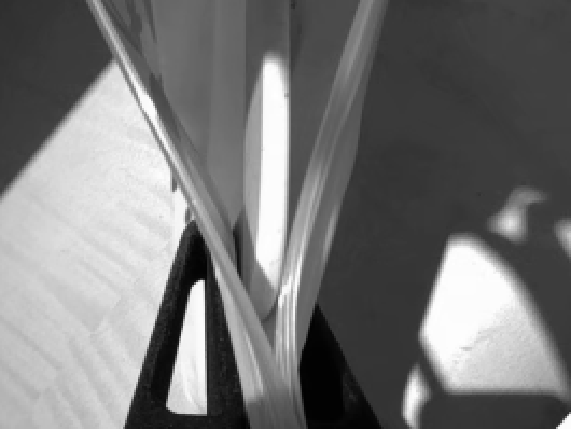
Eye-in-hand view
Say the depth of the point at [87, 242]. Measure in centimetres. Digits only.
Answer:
23.3
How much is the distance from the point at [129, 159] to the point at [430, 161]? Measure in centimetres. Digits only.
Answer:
11.3
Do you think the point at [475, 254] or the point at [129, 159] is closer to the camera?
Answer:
point at [475, 254]
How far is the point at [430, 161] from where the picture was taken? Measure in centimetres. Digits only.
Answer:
21.8
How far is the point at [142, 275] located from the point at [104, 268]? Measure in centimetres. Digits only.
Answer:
1.6
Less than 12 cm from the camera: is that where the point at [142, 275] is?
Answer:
No.
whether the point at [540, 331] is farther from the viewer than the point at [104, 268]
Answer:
No.
